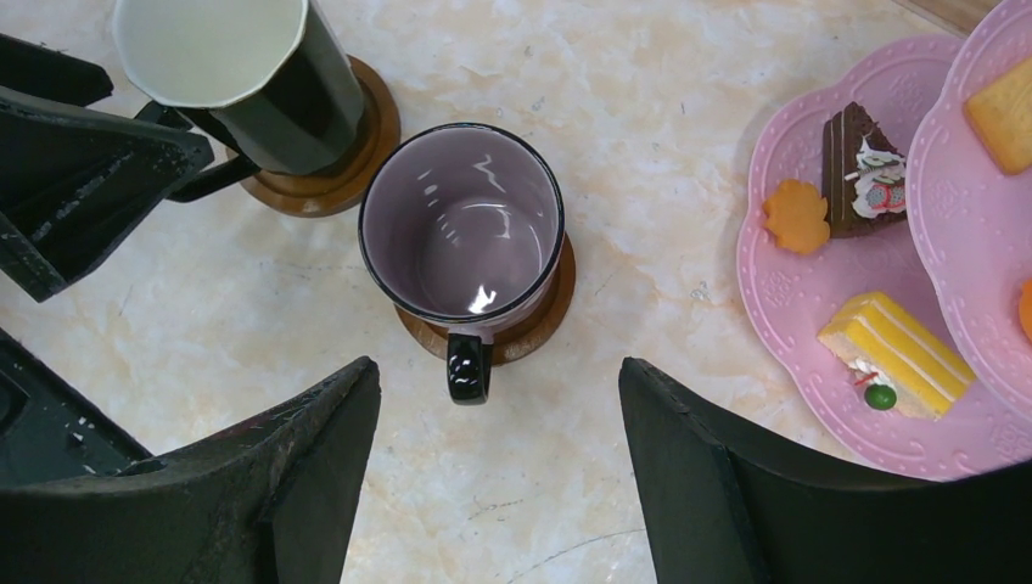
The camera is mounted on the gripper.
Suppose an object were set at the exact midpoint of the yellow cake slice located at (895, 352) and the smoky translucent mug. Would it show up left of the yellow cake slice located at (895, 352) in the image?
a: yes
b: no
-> a: yes
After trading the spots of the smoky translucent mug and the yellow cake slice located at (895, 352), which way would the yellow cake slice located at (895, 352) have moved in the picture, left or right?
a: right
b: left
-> b: left
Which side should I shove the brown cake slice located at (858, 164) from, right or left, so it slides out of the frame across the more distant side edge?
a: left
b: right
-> b: right
